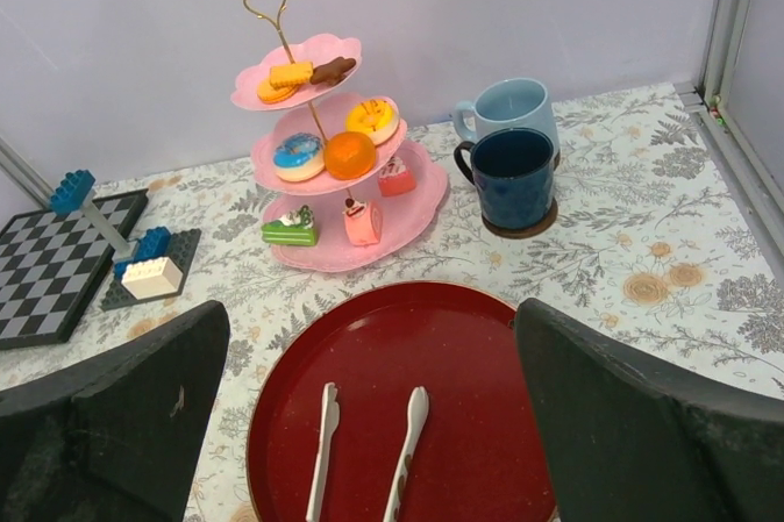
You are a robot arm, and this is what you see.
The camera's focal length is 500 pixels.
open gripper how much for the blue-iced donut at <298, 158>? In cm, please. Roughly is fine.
6 cm
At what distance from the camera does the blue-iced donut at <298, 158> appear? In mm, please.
591 mm
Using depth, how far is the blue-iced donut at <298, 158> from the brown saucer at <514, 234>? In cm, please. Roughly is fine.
27 cm
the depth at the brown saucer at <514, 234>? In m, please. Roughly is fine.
0.59 m
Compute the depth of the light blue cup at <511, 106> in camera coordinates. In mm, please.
640 mm
